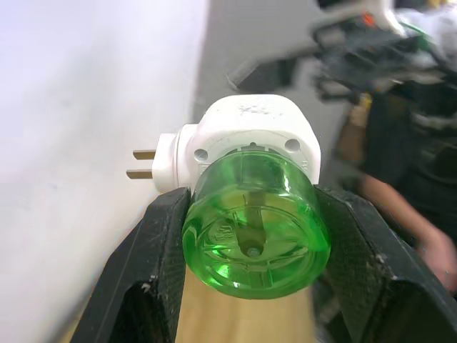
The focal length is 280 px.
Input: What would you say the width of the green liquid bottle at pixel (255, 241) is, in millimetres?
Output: 40
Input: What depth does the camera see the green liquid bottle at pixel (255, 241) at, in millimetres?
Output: 84
